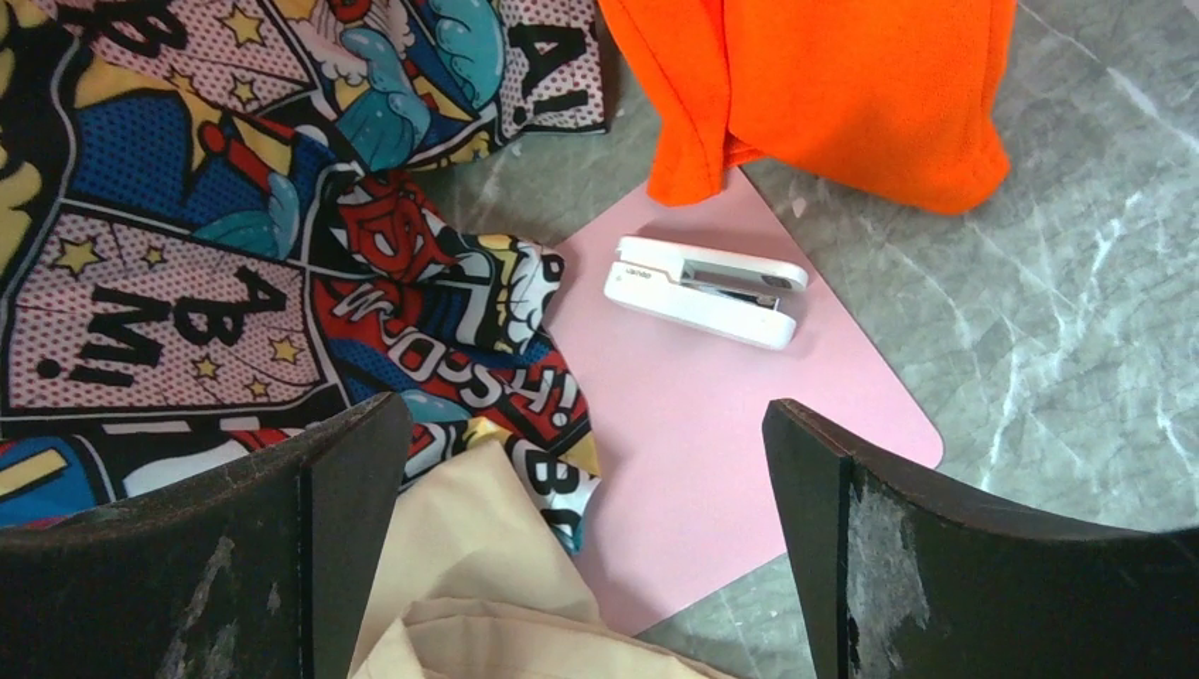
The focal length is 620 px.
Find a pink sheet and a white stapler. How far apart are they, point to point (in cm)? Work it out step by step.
Pink sheet: at (680, 385), depth ~ 33.9 cm
White stapler: at (680, 282), depth ~ 32.4 cm
Gap across the image ~ 5.6 cm
Depth gap = 33.9 - 32.4 = 1.5 cm
Straight-line distance = sqrt(gap across the image**2 + depth gap**2) = sqrt(5.6**2 + 1.5**2) = 5.8 cm
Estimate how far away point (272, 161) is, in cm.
32.6
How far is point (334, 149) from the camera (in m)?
0.345
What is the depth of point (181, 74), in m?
0.279
